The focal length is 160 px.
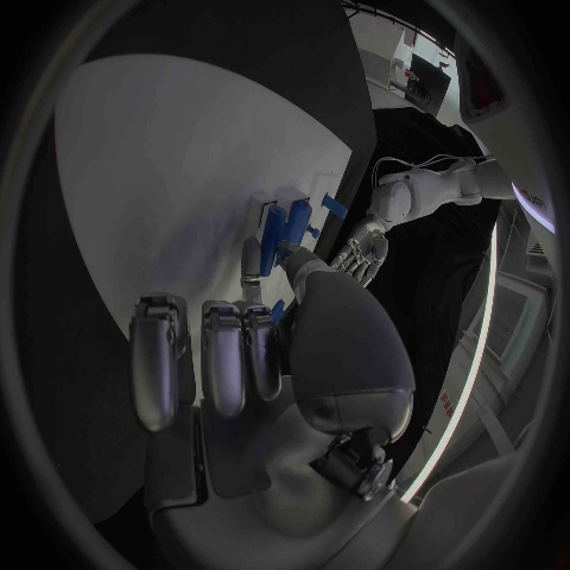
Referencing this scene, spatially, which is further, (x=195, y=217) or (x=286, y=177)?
(x=286, y=177)

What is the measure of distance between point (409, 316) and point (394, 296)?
14.0 centimetres

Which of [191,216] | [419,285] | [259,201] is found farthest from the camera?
[419,285]

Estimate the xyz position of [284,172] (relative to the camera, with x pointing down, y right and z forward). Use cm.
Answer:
(-8.7, 0.3, 14.1)

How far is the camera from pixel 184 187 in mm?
73

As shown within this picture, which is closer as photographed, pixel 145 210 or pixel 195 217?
pixel 145 210

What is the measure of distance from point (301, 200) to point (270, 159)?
0.05m

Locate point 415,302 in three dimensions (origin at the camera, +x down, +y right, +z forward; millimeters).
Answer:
(82, 773, 729)

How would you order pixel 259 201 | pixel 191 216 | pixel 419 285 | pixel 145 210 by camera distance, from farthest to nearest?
pixel 419 285 > pixel 259 201 > pixel 191 216 > pixel 145 210

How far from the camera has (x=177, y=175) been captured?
6.6 centimetres

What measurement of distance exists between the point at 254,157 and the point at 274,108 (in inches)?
1.34

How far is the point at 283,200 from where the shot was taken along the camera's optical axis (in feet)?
0.48

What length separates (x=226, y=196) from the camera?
0.10m

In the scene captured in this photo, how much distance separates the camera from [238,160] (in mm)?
94

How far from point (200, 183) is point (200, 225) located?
2.4cm

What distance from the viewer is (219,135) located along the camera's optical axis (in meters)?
0.07

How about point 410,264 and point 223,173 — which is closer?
point 223,173

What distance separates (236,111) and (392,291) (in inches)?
37.63

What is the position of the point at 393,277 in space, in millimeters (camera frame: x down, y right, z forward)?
(-32, 628, 762)

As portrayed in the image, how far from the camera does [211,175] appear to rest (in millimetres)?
84

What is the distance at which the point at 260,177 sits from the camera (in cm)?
12.0

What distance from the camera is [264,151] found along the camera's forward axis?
0.11 m

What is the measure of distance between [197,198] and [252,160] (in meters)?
0.05
